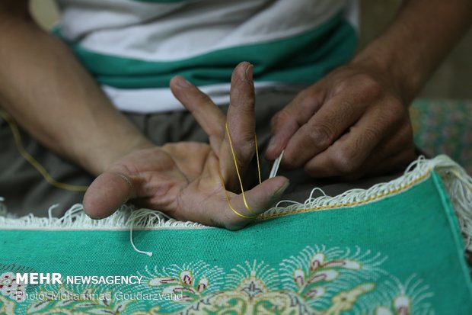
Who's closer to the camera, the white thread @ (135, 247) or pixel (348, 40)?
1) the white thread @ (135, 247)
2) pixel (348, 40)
1)
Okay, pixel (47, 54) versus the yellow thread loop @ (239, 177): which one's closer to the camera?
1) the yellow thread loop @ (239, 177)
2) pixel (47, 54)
1)
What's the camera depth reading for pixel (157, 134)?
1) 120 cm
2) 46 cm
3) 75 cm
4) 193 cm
3)
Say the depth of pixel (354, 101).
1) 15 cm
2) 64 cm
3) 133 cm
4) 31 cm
2)
